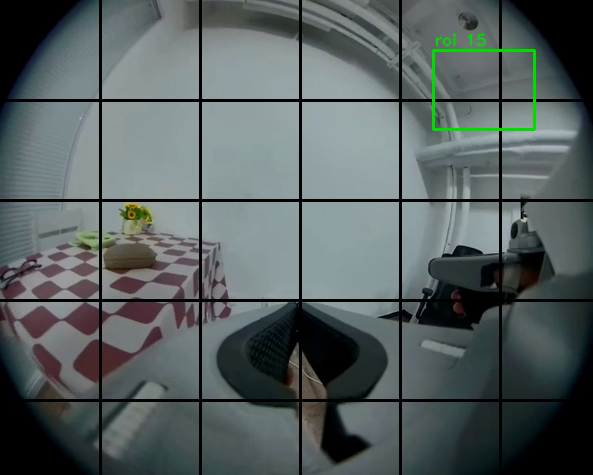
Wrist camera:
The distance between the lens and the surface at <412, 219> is 125 centimeters.
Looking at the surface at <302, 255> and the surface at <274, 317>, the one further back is the surface at <302, 255>.
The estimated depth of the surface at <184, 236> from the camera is 68 centimeters.
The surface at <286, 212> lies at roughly 84 centimeters from the camera.
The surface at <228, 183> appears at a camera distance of 71 centimeters.
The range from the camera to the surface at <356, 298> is 117 centimeters.
